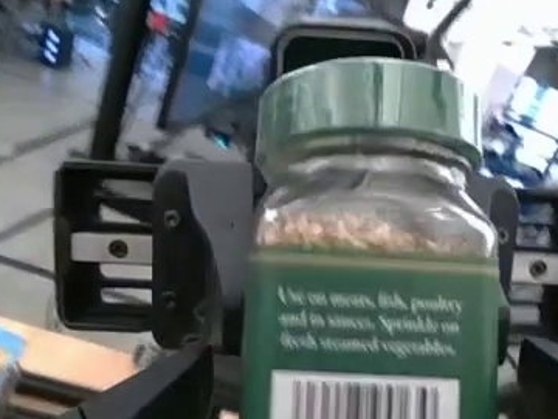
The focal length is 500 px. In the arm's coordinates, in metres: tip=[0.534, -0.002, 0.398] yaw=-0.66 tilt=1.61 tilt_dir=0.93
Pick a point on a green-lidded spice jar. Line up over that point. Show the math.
Green-lidded spice jar: at (363, 280)
Spot straight below the gripper: (363, 356)
Error right in the image ≈ -0.011 m
Error up in the image ≈ -0.023 m (measured in the arm's xy plane; from this camera angle, the point appears above the landing spot)
Image right, in the arm's axes = (cos(yaw), sin(yaw)) = (cos(-0.66), sin(-0.66)) = (0.790, -0.613)
Image up, in the arm's axes = (-sin(yaw), cos(yaw)) = (0.613, 0.790)
Move = error right * image right + error up * image up = -0.011 * (0.790, -0.613) + (-0.023) * (0.613, 0.790) = (-0.023, -0.011) m
Target = tip + move = (0.534, -0.002) + (-0.023, -0.011) = (0.511, -0.013) m
Length of the move = sqrt((-0.023)^2 + (-0.011)^2) = 0.025 m
Lined up to begin with (within 0.02 m)? 0.025 >= 0.02, so no
